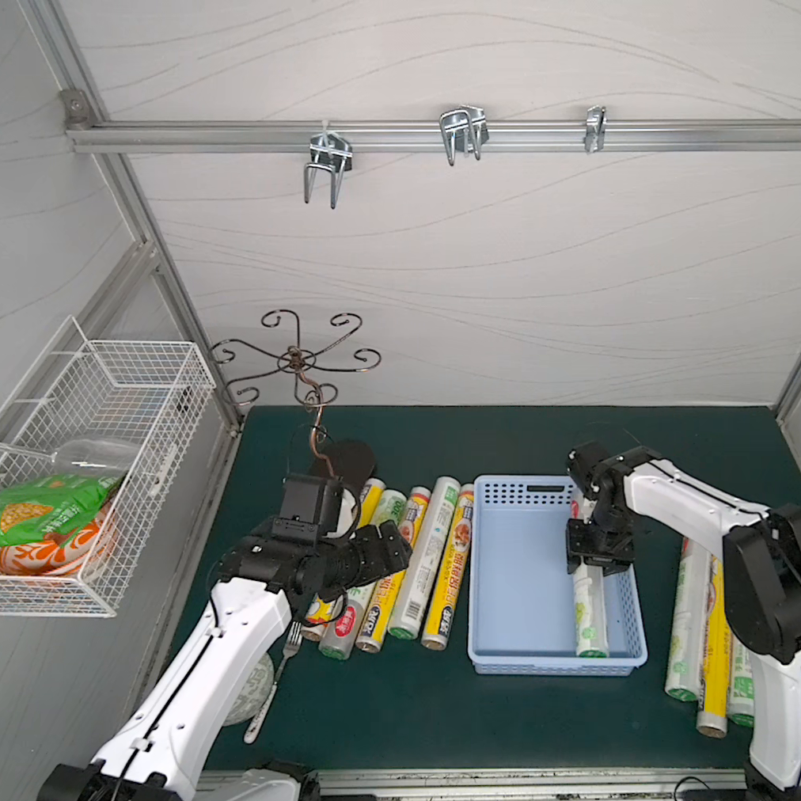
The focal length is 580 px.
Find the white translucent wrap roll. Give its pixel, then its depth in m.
(405, 625), 0.888 m
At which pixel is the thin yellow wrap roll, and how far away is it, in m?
(441, 615), 0.902 m
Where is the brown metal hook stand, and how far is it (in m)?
(299, 363), 0.862 m
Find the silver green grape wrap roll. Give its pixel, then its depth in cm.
(344, 638), 87.7 cm
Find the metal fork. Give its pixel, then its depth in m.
(295, 633), 0.910 m
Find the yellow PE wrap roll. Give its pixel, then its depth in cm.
(386, 597), 92.1 cm
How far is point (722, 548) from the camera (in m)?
0.563
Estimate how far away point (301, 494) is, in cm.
61.3
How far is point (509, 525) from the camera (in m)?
1.053
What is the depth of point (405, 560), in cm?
73.1
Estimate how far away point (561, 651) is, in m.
0.914
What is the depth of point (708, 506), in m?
0.617
